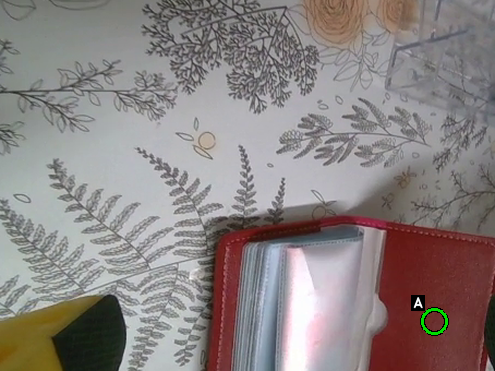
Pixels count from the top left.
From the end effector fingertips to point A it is 15cm.
